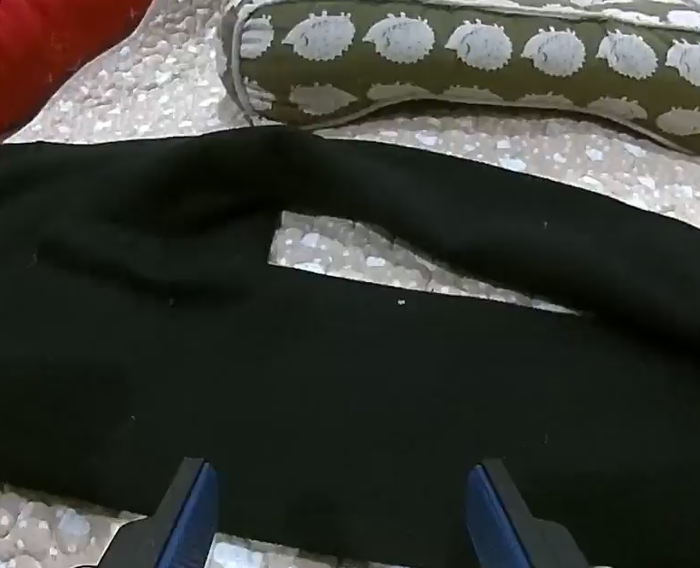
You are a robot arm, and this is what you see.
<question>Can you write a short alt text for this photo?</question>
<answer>A gripper hovers over dark clothing spread on a pebble-patterned surface, with a patterned green cushion and a red item behind it.</answer>
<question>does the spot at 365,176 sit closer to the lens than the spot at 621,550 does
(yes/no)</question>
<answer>No.</answer>
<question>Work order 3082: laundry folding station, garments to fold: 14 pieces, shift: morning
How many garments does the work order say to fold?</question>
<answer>14 pieces</answer>
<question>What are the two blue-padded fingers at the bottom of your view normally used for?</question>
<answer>Gripping and picking up objects</answer>
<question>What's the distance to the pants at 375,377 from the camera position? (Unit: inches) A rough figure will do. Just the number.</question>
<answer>8</answer>
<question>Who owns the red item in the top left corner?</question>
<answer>I can't tell from the photo who owns it.</answer>
